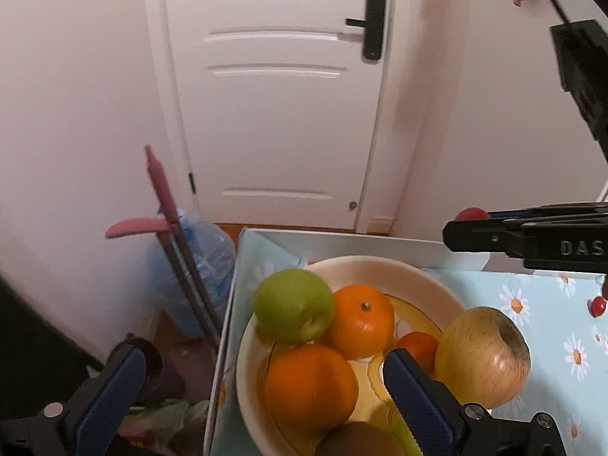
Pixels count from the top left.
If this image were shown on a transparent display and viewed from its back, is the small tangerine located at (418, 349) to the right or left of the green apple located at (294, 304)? Left.
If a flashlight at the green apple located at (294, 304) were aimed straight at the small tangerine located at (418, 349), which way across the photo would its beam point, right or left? Right.
